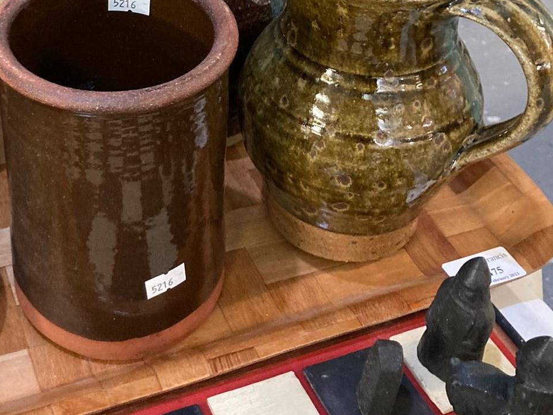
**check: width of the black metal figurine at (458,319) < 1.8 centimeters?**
no

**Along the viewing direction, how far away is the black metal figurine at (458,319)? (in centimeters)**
76.1

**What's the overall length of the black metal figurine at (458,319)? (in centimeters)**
7.5

